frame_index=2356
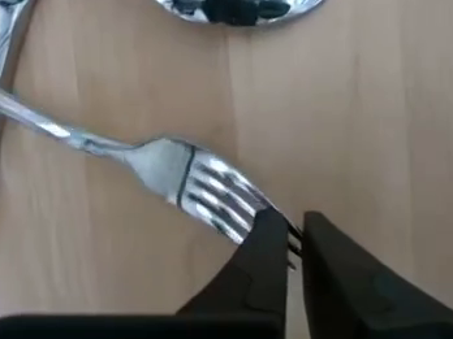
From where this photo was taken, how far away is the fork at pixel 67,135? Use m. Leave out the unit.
0.124

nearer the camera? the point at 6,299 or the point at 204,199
point at 204,199

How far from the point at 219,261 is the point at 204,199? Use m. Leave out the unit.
0.020

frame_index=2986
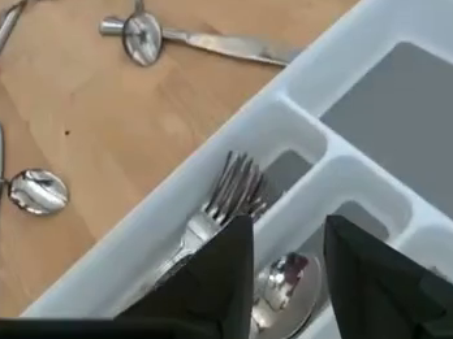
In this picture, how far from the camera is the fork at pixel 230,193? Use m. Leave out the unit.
0.266

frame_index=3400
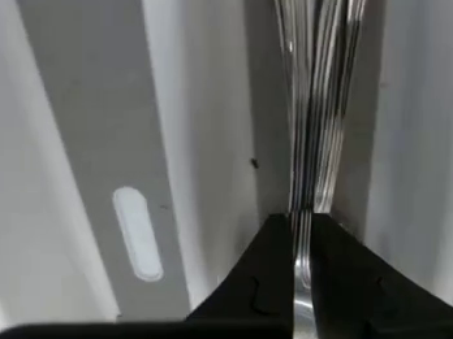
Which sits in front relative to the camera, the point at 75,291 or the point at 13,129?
point at 13,129

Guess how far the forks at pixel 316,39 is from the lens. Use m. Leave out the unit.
0.099

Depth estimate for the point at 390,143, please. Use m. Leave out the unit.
0.106

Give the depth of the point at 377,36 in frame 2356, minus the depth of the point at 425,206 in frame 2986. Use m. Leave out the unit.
-0.100

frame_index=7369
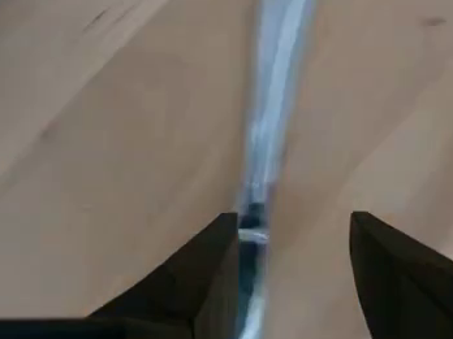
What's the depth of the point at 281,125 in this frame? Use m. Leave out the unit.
0.158

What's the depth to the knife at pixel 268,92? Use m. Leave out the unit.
0.158

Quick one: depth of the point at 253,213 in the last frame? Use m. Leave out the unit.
0.156

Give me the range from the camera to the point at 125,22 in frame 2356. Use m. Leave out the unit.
0.119

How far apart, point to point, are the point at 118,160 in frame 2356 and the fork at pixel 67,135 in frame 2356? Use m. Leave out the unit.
0.017

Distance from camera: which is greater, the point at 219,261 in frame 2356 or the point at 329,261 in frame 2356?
point at 219,261 in frame 2356

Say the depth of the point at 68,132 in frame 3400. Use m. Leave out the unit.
0.128

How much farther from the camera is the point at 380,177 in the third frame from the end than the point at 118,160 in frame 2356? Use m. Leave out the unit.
0.100

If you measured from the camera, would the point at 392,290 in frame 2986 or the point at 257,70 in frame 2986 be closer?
point at 392,290 in frame 2986

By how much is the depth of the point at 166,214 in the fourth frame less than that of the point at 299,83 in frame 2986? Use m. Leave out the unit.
0.114

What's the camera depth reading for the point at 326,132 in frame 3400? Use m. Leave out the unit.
0.110

